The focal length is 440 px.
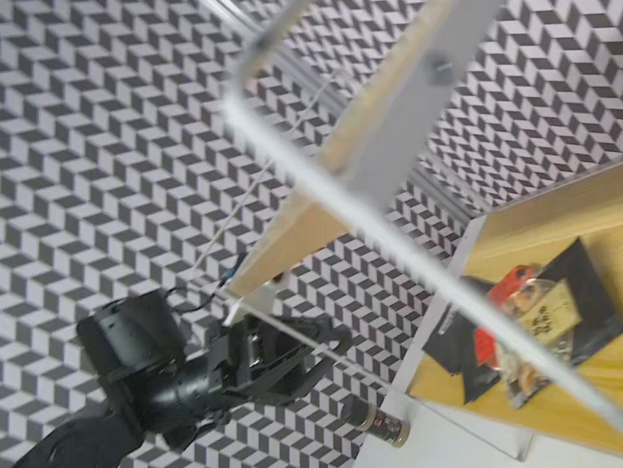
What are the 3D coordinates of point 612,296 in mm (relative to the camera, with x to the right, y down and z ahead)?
(160, 31, 200)

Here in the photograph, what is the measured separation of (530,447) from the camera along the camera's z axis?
39.0 centimetres

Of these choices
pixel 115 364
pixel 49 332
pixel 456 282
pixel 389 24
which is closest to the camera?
pixel 456 282

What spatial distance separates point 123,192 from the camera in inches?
31.55

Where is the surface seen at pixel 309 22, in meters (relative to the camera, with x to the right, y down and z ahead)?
(0.009, -0.324, 0.793)

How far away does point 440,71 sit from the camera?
100mm

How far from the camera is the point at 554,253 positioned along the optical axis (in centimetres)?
26.3

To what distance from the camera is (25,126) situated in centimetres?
78.9

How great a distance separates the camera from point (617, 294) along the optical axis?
199 mm

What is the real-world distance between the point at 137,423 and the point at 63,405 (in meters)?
0.336

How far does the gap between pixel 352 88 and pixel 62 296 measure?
0.541 metres

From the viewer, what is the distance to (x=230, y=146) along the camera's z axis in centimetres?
84.7

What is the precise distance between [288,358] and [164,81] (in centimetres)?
56.4

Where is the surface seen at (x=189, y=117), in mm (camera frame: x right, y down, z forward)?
(-181, -173, 839)

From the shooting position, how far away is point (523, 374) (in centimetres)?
22.9

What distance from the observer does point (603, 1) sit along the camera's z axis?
1.385ft

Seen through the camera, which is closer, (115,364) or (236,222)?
(115,364)

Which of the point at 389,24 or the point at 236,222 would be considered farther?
the point at 236,222

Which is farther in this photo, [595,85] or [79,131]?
[79,131]

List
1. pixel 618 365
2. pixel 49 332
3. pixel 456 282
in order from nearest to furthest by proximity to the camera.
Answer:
1. pixel 456 282
2. pixel 618 365
3. pixel 49 332

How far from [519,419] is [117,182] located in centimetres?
71.9

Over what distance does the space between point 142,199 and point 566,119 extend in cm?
65.7

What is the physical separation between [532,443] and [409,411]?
266mm
